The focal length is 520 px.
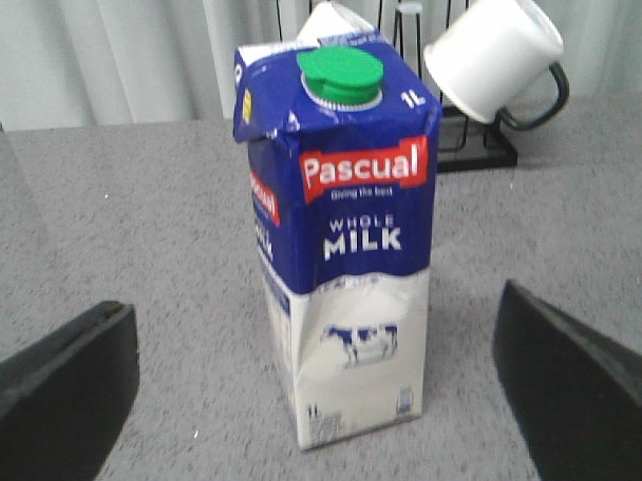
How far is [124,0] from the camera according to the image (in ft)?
1.907

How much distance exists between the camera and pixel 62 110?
672mm

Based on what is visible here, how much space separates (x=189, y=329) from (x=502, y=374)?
12.06 inches

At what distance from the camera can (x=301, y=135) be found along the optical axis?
19.5cm

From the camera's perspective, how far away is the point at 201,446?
0.303 m

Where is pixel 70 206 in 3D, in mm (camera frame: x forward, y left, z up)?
(521, 253, 35)

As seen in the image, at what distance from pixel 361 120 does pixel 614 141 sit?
468mm

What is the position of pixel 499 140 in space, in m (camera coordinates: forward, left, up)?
(0.553, -0.191, 0.107)

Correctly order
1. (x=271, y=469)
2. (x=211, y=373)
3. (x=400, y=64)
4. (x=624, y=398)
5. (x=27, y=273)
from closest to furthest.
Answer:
(x=624, y=398), (x=400, y=64), (x=271, y=469), (x=211, y=373), (x=27, y=273)

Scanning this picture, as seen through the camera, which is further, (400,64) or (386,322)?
(386,322)

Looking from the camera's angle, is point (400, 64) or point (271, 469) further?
point (271, 469)

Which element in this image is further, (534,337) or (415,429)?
(415,429)

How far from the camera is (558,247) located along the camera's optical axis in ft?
1.392

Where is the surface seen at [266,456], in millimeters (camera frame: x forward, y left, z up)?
(296, 30, -120)

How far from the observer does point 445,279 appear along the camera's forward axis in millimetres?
402

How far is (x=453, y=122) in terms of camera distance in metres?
0.603

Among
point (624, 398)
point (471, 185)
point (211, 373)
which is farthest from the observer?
point (471, 185)

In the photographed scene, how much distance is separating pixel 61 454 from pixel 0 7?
0.679 metres

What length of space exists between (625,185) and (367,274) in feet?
1.208

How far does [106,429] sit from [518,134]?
58.2 centimetres

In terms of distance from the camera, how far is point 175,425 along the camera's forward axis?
12.41 inches

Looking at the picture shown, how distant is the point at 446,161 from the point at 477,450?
0.307 metres

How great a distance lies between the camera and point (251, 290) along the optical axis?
0.405 m
